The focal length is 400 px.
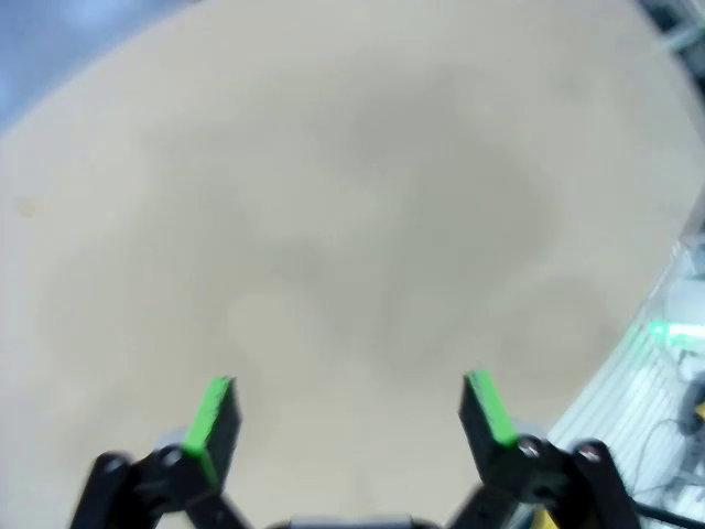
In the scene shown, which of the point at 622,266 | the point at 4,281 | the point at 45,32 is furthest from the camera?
the point at 622,266

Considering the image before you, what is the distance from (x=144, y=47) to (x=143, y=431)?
1.225 ft

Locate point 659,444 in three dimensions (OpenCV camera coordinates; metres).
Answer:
(0.673, 0.381, 0.628)

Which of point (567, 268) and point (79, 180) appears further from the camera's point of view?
point (567, 268)

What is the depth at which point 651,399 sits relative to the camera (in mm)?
625

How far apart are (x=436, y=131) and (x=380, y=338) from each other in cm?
21.5

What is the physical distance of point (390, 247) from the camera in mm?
364

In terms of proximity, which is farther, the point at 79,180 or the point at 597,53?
the point at 597,53

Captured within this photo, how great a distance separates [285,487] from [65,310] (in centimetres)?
25.3

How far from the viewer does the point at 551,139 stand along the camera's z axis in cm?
42.5

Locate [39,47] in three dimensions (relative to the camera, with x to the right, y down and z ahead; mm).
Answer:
(-360, -256, 304)

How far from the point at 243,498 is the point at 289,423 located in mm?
85

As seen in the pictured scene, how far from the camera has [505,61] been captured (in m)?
0.422

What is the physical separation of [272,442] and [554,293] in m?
0.329

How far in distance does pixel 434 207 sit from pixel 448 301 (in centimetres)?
9.1

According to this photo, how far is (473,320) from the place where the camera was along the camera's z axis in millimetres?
377

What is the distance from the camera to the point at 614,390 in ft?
1.964

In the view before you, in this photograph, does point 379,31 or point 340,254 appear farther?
point 379,31

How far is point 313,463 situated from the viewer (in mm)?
328

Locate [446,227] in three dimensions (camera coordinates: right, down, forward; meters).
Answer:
(0.092, -0.042, 0.379)

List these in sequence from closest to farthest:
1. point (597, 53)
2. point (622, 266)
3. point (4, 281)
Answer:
point (4, 281), point (622, 266), point (597, 53)

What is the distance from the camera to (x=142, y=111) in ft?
1.065

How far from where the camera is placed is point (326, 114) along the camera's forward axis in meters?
0.363
